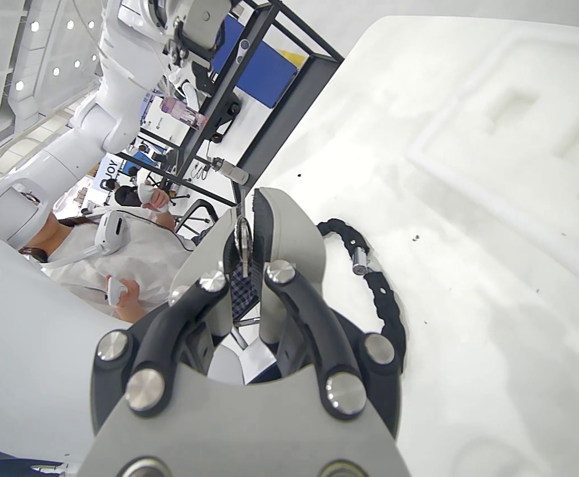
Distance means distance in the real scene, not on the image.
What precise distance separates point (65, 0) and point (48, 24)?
0.48 meters

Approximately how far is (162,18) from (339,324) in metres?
0.38

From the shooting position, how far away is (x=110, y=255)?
2.703 ft

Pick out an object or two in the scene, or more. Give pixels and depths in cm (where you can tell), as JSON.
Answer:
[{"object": "chain", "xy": [384, 298]}, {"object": "key", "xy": [243, 243], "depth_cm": 10.8}, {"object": "barrel", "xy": [361, 259], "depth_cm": 38.5}]

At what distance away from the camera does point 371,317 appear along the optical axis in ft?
1.28

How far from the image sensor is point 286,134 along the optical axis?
42.82 inches

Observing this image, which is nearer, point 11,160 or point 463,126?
point 463,126

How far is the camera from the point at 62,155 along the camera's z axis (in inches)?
17.29

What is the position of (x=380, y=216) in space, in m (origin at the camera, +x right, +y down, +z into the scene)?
(0.136, -0.034, 0.422)

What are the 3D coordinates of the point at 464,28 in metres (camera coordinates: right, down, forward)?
(0.275, -0.323, 0.387)

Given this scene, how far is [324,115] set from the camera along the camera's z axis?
619mm

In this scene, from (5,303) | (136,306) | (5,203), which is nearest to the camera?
(5,303)

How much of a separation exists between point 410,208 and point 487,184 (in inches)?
4.18

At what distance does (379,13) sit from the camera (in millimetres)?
1557

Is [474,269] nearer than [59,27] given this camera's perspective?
Yes

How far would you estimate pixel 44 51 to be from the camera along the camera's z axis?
340.2 centimetres

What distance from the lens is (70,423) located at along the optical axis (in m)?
0.32

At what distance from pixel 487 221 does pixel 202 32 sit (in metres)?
0.38
